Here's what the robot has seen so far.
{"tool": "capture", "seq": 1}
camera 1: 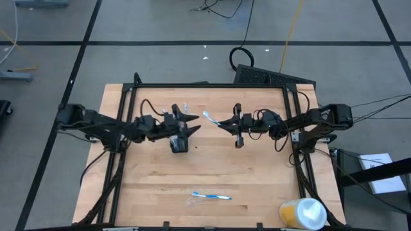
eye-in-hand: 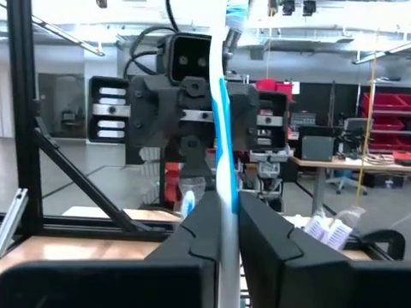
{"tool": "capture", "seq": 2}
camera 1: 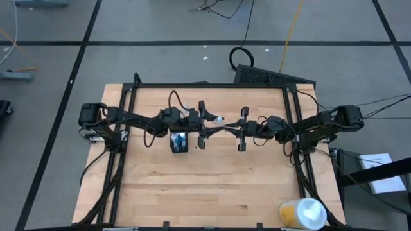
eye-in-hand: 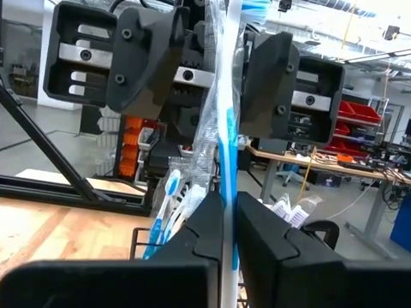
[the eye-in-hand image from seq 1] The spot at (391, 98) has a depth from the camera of 4.5 m.
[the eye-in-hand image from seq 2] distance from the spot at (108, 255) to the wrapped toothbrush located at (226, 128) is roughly 0.4 m
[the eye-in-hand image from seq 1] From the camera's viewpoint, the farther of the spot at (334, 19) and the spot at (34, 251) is the spot at (334, 19).
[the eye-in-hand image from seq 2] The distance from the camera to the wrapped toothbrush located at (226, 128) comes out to 0.1 m.
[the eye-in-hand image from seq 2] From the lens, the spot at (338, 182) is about 4.8 m away.
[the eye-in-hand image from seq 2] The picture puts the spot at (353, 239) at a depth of 2.9 m.
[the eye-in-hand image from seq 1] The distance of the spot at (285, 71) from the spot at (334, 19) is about 1.0 m.
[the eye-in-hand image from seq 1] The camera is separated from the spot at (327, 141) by 2.2 m.
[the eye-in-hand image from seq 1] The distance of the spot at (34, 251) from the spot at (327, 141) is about 2.1 m.
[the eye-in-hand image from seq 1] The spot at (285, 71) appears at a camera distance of 4.7 m.
